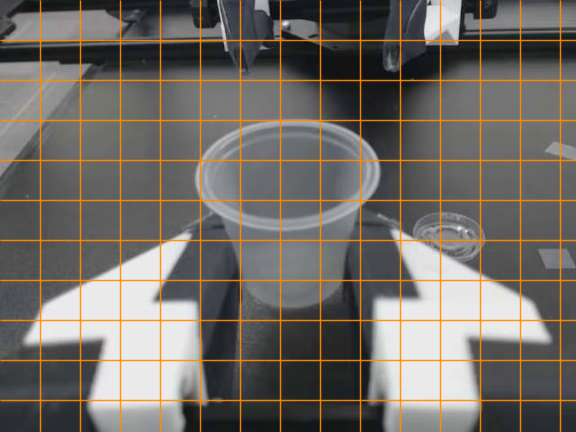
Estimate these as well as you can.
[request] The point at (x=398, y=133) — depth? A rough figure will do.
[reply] 46cm
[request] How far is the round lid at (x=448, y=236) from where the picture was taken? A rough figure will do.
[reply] 36cm
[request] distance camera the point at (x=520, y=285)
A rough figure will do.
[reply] 32cm
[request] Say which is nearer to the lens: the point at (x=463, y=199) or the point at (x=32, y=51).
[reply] the point at (x=463, y=199)
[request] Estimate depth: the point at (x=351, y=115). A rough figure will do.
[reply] 49cm
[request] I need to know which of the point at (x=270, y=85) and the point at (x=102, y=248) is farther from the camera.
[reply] the point at (x=270, y=85)
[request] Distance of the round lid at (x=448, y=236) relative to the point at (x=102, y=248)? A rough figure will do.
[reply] 22cm
